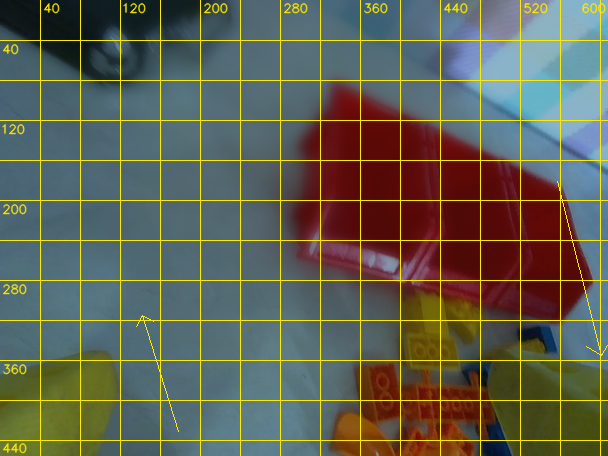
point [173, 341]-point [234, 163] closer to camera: Point [173, 341].
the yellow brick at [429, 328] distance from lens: 36.7 cm.
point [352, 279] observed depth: 38.7 cm.
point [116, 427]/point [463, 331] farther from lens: Point [463, 331].
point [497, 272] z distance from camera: 41.3 cm.
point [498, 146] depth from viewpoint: 63.0 cm.
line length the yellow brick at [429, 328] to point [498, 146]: 41.3 cm.
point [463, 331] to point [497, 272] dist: 7.6 cm.
